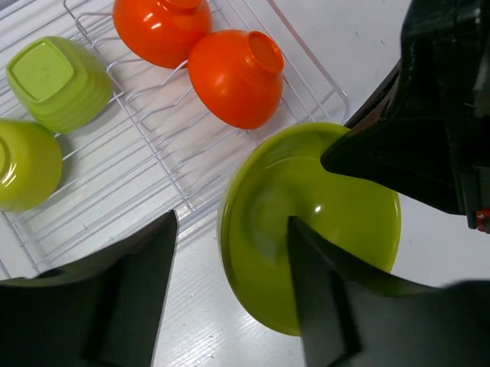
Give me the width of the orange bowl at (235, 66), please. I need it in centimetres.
9.2cm
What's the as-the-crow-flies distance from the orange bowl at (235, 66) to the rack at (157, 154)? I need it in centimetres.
16.1cm
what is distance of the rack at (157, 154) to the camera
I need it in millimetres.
380mm
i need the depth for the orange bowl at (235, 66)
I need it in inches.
10.9in
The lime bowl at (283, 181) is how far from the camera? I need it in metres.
0.196m
